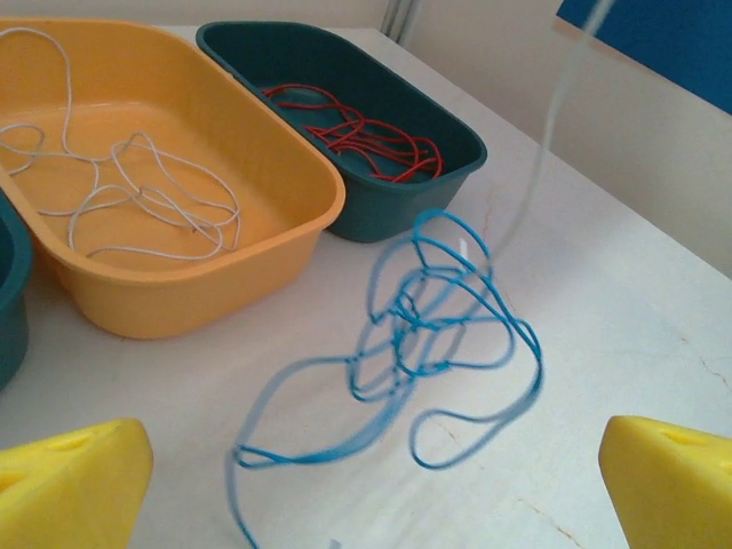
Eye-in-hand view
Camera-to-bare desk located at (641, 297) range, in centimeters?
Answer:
About 41.9 cm.
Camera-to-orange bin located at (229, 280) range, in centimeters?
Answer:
About 22.3 cm.
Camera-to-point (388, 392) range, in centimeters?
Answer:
About 26.1 cm.
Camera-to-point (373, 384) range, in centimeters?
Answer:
About 26.2 cm.
